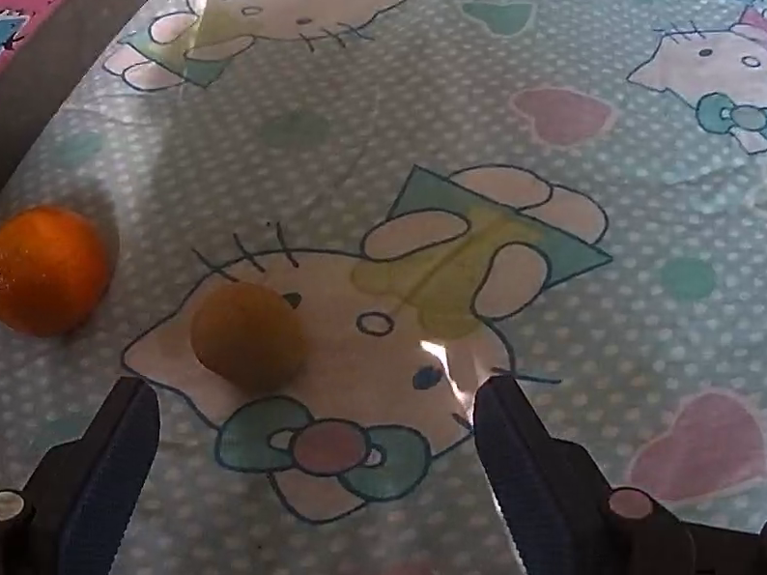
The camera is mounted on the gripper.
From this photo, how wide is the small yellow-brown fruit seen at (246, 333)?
roughly 3.1cm
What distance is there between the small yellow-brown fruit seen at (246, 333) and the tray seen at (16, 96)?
About 14.1cm.
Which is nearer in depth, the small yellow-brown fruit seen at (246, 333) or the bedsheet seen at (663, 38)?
The small yellow-brown fruit.
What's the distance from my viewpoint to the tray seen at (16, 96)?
About 20.5cm.
